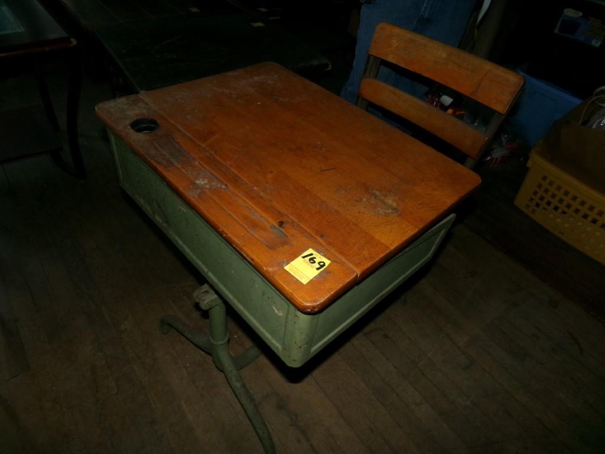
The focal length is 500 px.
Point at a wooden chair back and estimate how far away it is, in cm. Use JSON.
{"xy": [443, 73], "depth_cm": 107.4}
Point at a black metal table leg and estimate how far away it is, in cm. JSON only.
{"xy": [71, 119], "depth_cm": 157.9}
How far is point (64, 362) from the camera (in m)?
1.216
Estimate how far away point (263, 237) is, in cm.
74.2
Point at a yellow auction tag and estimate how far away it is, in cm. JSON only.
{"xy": [306, 266], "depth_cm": 71.1}
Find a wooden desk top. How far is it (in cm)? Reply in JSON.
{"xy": [290, 175], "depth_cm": 85.5}
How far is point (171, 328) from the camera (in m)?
1.318
